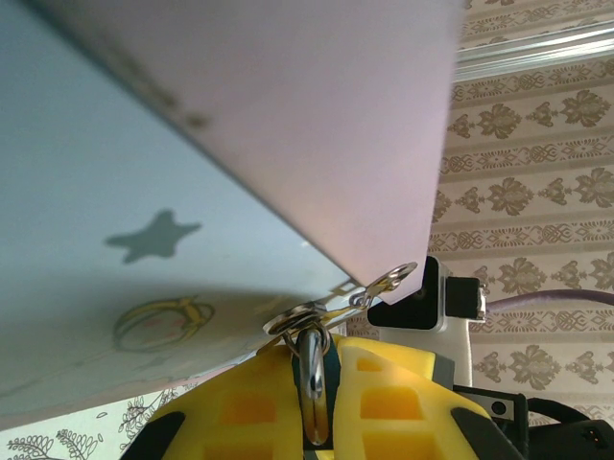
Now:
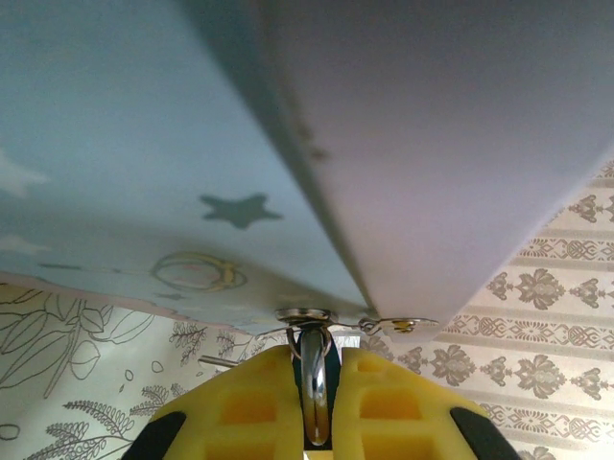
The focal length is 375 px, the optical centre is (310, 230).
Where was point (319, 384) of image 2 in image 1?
moved
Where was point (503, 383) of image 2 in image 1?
[498, 379]
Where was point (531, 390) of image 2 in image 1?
[527, 383]
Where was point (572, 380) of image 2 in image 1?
[567, 367]
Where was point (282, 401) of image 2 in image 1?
on the gripper
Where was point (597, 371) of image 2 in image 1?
[590, 354]
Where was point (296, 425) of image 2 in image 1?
on the gripper
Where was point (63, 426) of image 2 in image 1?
out of view
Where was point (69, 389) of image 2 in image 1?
out of view
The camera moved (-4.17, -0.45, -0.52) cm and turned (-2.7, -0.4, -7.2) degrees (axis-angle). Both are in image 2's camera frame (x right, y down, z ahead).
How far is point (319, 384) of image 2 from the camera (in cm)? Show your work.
In image 1: it moved, so can't triangulate
Estimated depth ~ 7.0 cm
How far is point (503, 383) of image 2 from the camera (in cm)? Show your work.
In image 1: (498, 379)
Lens distortion: small
With the camera's turn undone = (498, 379) rotated by (2.7, 0.4, 7.2) degrees = (479, 381)
Shift in x = 479 - 503 = -24 px
Pixels from centre = 479 - 310 = 169 px
Depth = (focal length * move right - pixels from centre * move ahead) / shift = (375 * (-4.17) - 169 * (-0.52)) / (-24) = (-1563.75 - (-87.88)) / (-24) = -1475.87 / (-24) = 61.5 cm
